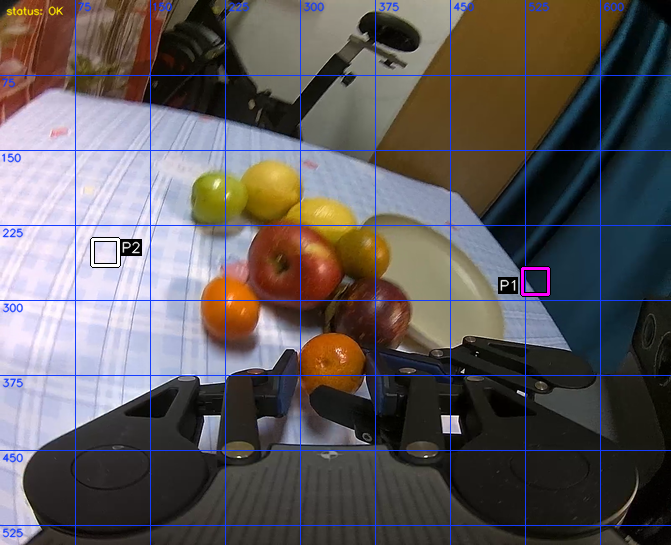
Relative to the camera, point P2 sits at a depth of 190 millimetres.
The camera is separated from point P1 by 583 millimetres.
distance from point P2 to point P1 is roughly 735 millimetres
